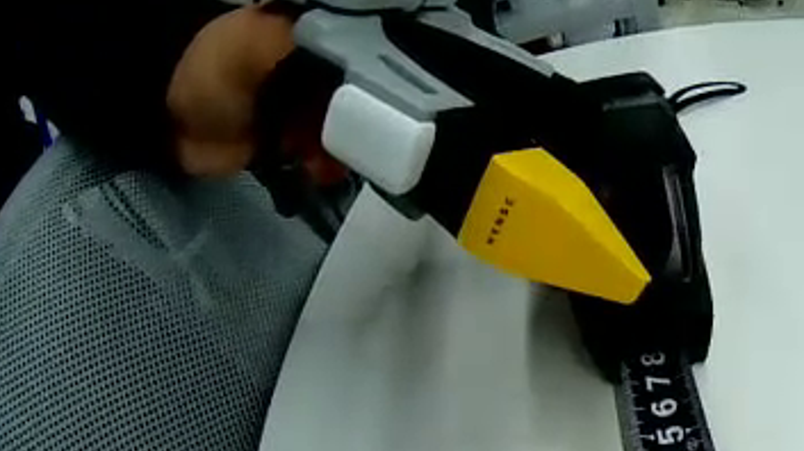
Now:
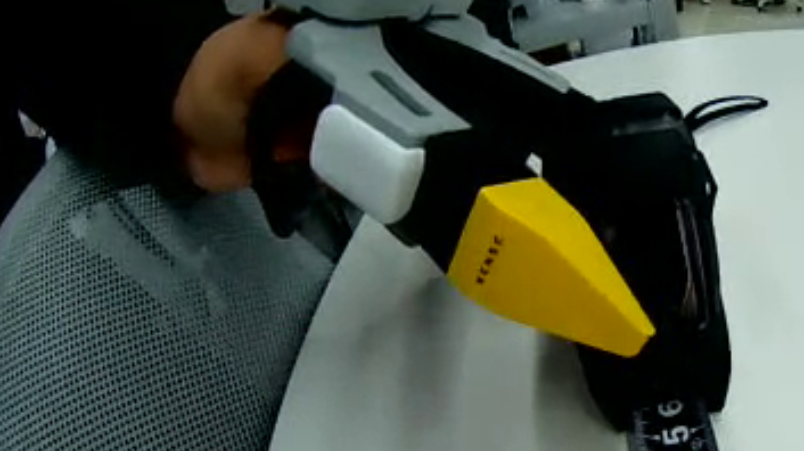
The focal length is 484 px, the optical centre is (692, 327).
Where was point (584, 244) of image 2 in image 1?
[586, 202]
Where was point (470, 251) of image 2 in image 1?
[481, 213]
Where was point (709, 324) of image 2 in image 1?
[693, 279]
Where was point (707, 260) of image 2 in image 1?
[690, 222]
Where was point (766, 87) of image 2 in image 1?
[745, 74]
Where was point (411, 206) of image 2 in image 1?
[420, 176]
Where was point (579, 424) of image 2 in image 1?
[570, 390]
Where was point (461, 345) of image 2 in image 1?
[453, 320]
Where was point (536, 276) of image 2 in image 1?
[533, 236]
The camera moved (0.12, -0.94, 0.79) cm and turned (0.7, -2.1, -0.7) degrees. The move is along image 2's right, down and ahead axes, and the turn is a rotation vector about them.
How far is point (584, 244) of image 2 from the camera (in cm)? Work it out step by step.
Same point in image 1: (586, 202)
Lens distortion: small
Corrected for the turn = (586, 202) rotated by (-0.7, 2.1, 0.7) degrees = (606, 208)
Disparity in y = 208 - 244 = -36 px
Pixels from centre = 208 - 327 = -119 px
Depth = (focal length · move down - pixels from centre · move ahead) / disparity = (484 · (-0.94) - (-119) · 0.79) / (-36) = (-454.96 - (-94.01)) / (-36) = -360.95 / (-36) = 10.0 cm
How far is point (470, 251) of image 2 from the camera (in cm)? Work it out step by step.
Same point in image 1: (481, 213)
Lens distortion: too large to triangulate
Depth ≈ 10.2 cm
